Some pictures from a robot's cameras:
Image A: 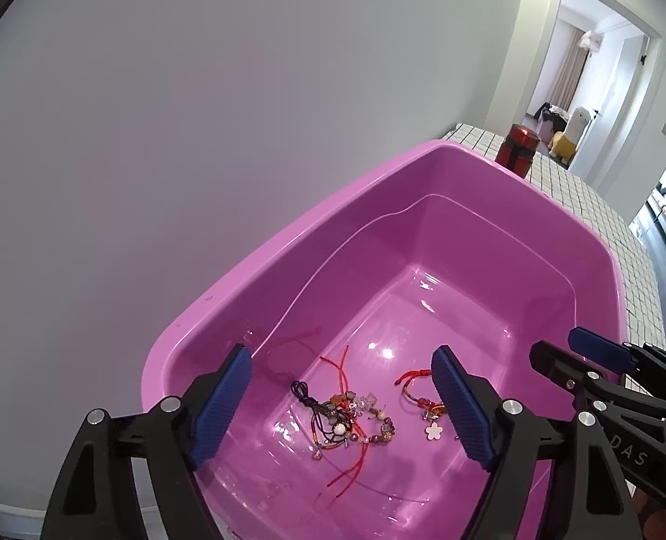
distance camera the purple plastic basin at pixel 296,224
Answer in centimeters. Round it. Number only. 17
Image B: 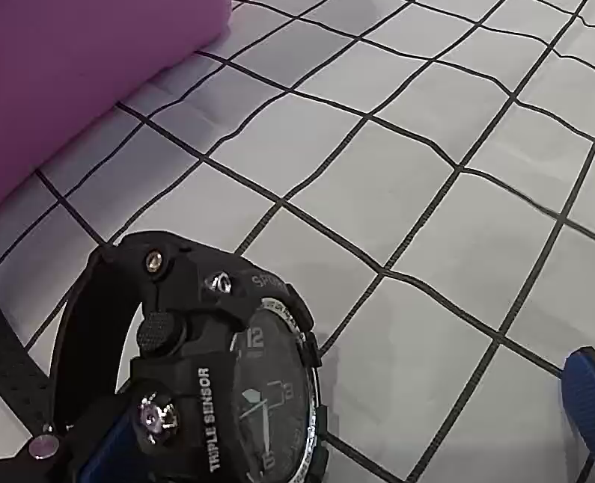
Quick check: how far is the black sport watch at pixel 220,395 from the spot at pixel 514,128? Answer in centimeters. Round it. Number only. 14
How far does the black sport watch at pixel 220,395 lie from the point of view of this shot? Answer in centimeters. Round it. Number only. 7
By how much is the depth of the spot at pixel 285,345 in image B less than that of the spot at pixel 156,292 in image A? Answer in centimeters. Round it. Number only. 13
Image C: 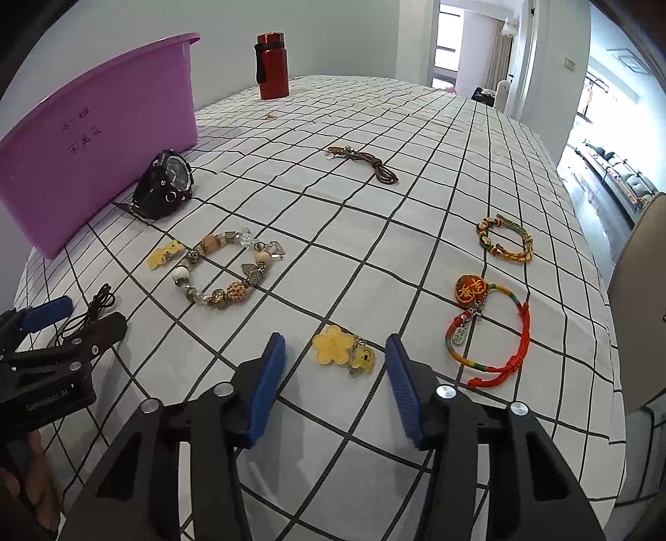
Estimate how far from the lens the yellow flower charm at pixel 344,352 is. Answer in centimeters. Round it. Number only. 12
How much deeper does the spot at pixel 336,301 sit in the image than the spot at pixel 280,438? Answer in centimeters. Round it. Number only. 5
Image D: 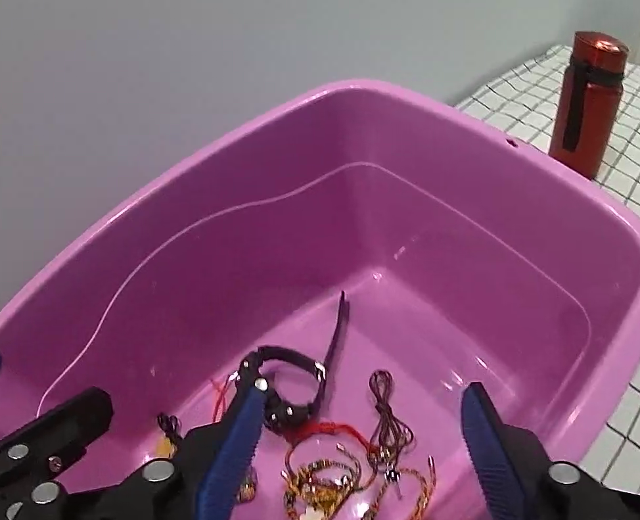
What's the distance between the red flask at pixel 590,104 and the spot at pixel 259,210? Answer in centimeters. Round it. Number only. 36
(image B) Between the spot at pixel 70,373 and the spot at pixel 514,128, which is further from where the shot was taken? spot at pixel 514,128
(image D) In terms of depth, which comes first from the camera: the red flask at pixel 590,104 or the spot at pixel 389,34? red flask at pixel 590,104
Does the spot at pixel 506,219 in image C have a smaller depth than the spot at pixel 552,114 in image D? Yes.
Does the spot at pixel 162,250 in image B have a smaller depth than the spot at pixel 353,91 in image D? Yes.
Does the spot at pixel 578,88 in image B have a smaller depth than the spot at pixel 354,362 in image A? Yes.
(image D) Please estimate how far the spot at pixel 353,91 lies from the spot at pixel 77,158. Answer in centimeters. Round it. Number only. 22
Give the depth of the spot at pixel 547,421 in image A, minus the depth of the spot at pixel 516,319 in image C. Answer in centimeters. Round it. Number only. -8
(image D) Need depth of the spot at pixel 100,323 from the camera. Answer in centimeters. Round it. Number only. 24
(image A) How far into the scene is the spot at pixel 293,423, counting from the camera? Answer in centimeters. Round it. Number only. 26
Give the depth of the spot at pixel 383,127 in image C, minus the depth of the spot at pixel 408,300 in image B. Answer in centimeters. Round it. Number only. 21
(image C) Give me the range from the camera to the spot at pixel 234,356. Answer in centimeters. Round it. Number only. 12
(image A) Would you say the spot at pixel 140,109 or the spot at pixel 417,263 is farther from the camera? spot at pixel 417,263
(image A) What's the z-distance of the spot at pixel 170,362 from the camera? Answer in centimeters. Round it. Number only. 11
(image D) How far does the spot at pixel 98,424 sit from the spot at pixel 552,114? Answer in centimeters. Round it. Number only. 65
